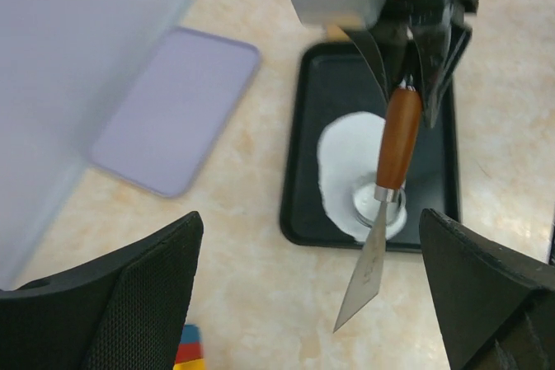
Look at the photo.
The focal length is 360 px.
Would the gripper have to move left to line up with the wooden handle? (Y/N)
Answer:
N.
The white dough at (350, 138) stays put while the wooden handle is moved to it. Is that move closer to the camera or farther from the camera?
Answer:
Farther.
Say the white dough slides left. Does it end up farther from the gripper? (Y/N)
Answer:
N.
